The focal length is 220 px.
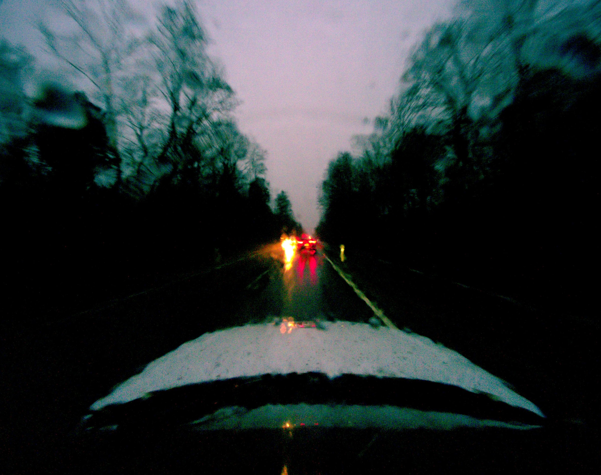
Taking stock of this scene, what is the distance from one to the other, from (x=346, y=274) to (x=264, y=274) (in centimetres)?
348

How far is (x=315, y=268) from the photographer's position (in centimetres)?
2081

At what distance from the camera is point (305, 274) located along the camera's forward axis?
821 inches

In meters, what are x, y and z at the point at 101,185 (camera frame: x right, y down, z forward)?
(-16.75, -4.13, 18.51)

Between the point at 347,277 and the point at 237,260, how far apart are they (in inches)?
440

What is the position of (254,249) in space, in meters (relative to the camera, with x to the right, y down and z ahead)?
(-9.29, 2.43, 41.37)

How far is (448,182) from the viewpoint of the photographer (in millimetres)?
15149

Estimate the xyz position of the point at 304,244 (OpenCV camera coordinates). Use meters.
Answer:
(0.01, 0.80, 20.98)

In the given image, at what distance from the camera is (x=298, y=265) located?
20.9m

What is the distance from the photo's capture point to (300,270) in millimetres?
20792

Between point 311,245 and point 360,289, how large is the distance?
14.6 meters

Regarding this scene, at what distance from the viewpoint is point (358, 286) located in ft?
22.0

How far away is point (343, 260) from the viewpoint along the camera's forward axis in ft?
49.2

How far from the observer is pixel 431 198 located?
53.5 feet

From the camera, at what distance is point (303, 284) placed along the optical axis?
23.8 ft
